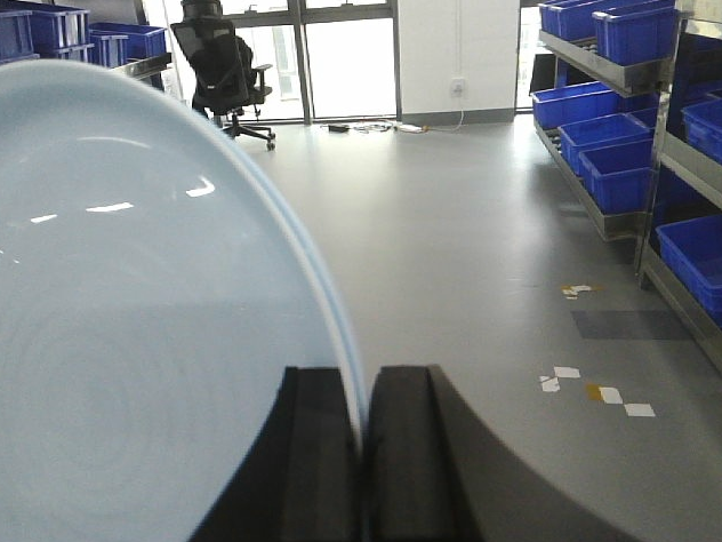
Would you say the surface at [73, 22] sits under 1 meter away from the camera?
=> no
Would you say the grey floor @ [474, 262] sits under 1 meter away from the camera?
=> no
Would you say the surface at [307, 431] sits under 0.16 meters away from the camera?
=> yes
Would you say the stainless steel shelf @ [618, 77] sits under 1 meter away from the camera?
=> no
Would you say the surface at [607, 424] sits under 2.5 meters away from the camera?
=> yes
Would you say the surface at [497, 395] sits under 0.7 meters away from the camera?
=> no
How far into the scene is the surface at [287, 389], counting from the camera (m)? A rough figure will do. Just the number.
=> 0.1
